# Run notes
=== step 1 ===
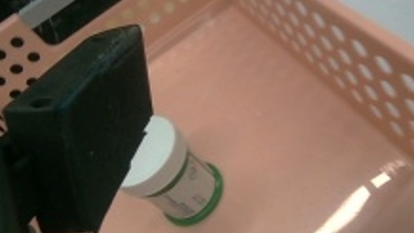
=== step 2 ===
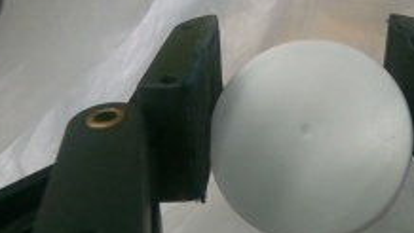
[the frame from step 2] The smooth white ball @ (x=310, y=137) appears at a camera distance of 9.1 centimeters.
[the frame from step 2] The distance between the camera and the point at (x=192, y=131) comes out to 8.7 centimeters.
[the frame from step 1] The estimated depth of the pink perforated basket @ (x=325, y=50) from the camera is 21.0 centimeters.
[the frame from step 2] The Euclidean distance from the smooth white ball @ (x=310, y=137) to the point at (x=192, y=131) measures 2.6 centimeters.
